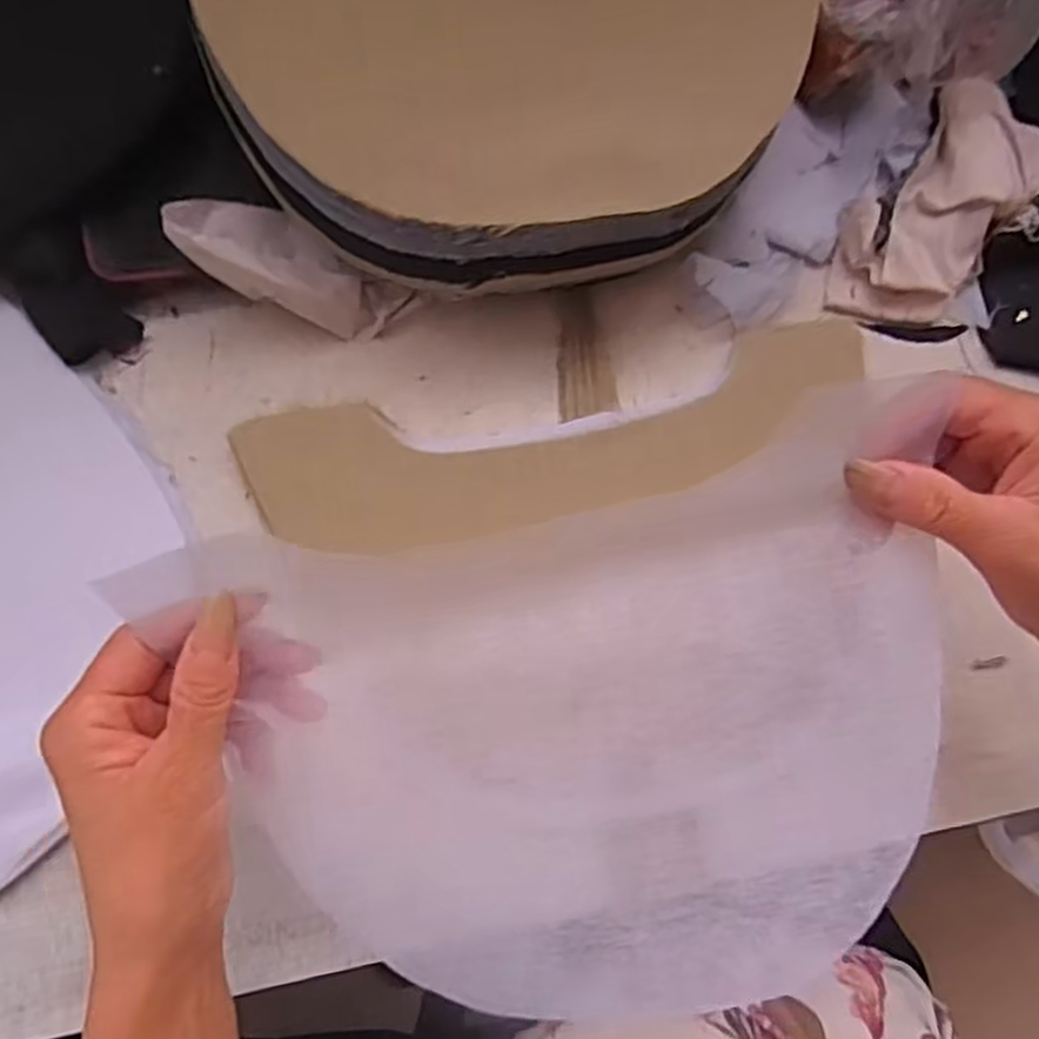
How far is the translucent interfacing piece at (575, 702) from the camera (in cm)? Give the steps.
Edges: (96, 585), (953, 382)
True size ≈ 31.3 cm
Size in the image = sqrt((953 - 96)^2 + (585 - 382)^2) = 881 px
Focal length ≈ 840 px
Distance = focal length * true size / size in the image = 840 * 31.3 / 881 = 29.8 cm
